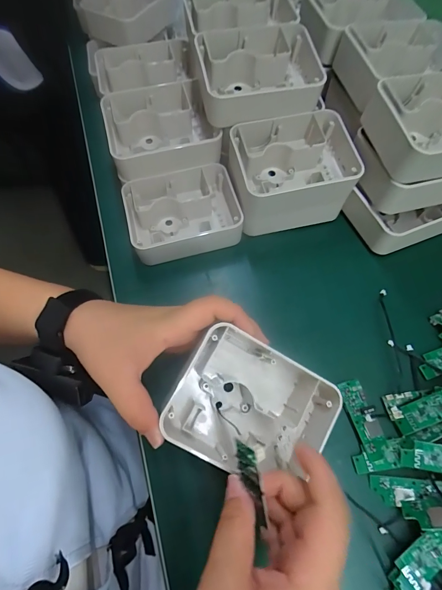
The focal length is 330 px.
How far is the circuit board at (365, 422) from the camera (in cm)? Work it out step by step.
Opposite edges: (347, 381), (376, 453)
True size ≈ 7.2 cm
Size in pixels = √((376 − 347)² + (453 − 381)²) = 78 px
Depth = focal length × true size / size in pixels = 330 × 7.2 / 78 = 30.5 cm
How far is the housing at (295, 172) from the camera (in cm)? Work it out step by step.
Opposite edges: (232, 182), (360, 158)
True size ≈ 15.2 cm
Size in pixels = √((360 − 232)² + (182 − 158)²) = 130 px
Depth = focal length × true size / size in pixels = 330 × 15.2 / 130 = 38.6 cm
